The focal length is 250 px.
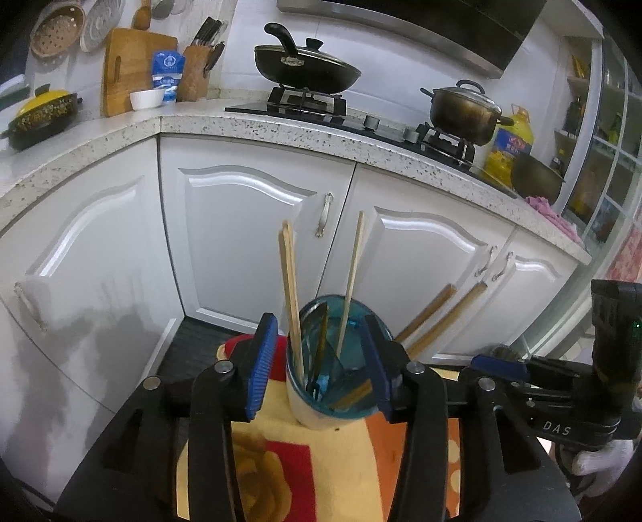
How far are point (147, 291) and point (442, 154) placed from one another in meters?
0.90

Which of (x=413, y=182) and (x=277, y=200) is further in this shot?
(x=277, y=200)

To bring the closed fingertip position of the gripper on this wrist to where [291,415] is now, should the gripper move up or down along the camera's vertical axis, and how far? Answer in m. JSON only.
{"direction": "down", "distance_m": 0.161}

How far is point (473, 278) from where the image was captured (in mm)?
591

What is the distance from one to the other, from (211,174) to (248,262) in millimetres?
247

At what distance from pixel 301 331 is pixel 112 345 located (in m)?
0.51

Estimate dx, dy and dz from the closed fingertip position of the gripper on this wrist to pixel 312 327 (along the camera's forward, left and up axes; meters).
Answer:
(0.113, 0.004, -0.031)

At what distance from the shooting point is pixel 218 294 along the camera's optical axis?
73.0cm

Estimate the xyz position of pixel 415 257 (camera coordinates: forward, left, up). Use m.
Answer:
(0.571, -0.240, 0.011)

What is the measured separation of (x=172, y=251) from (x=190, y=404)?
0.70 metres

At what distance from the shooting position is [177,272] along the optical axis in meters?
0.69

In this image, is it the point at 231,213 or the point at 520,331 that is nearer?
the point at 231,213

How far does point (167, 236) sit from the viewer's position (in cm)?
60.5

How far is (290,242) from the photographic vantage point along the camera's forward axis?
0.18 meters

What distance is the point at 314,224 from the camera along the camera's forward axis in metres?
0.54

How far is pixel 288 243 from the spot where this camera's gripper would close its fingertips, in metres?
0.07

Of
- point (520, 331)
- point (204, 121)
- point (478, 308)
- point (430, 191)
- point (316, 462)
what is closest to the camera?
point (316, 462)

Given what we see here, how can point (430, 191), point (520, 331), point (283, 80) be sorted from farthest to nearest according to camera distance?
point (520, 331) > point (283, 80) > point (430, 191)

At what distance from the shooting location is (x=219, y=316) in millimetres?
793

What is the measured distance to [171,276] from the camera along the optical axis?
0.68 m

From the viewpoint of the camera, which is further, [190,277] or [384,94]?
[384,94]

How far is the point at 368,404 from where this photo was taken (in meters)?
0.20

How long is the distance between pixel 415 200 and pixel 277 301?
471 millimetres

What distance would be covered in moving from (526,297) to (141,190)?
116.1cm

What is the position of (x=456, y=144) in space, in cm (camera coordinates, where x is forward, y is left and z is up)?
(65.5, -45.7, 39.0)

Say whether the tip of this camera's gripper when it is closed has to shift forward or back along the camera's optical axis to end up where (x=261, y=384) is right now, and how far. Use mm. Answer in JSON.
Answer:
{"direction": "back", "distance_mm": 49}

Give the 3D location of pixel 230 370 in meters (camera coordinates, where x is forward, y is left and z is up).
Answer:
(0.076, 0.030, -0.037)
